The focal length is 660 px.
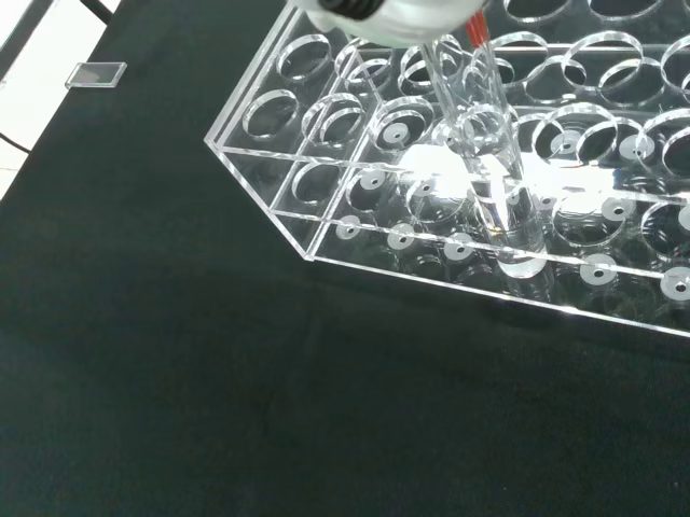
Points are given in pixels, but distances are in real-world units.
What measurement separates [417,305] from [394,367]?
0.080 ft

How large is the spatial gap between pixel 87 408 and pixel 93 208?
0.11 m

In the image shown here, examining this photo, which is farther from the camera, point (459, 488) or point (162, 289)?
point (162, 289)

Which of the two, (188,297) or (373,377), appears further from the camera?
(188,297)

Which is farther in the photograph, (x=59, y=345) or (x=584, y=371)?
(x=59, y=345)

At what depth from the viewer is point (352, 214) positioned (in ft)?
0.86

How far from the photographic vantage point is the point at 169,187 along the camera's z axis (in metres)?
0.32

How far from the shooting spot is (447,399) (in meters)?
0.21

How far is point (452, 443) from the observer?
207mm

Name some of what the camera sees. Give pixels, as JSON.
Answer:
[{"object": "test tube", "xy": [491, 162]}, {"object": "rack", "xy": [270, 162]}]

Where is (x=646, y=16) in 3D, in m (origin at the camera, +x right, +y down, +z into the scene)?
(0.113, -0.093, 0.253)

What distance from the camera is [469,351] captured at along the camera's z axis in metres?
0.22

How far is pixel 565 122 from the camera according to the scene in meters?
0.24

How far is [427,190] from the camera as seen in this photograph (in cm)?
25.6

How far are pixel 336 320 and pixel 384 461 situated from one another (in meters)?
0.06

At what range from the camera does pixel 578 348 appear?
20.6 cm

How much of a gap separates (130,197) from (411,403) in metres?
0.19

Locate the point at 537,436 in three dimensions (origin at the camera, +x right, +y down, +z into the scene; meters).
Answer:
(0.057, 0.053, 0.198)
